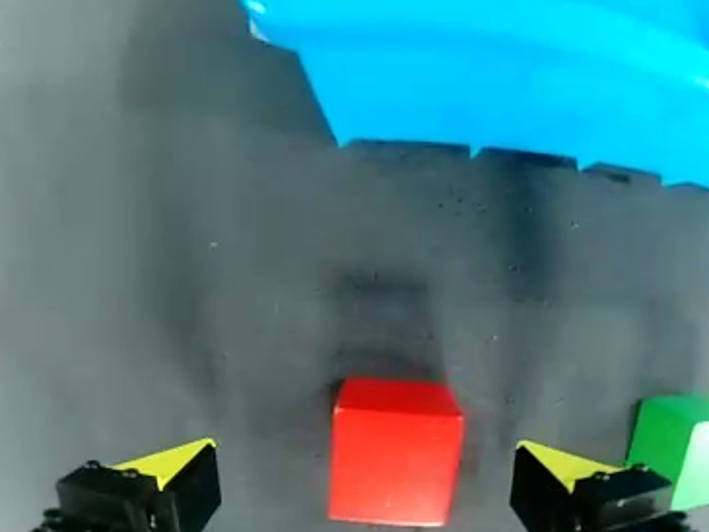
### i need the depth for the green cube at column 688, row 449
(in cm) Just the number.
7.6

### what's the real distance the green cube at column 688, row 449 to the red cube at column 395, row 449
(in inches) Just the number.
3.3

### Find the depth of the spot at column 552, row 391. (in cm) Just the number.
10.8

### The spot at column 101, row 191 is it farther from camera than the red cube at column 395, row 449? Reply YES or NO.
YES

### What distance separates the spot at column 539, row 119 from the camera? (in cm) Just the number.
8.0

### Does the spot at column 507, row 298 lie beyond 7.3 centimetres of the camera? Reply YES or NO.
YES

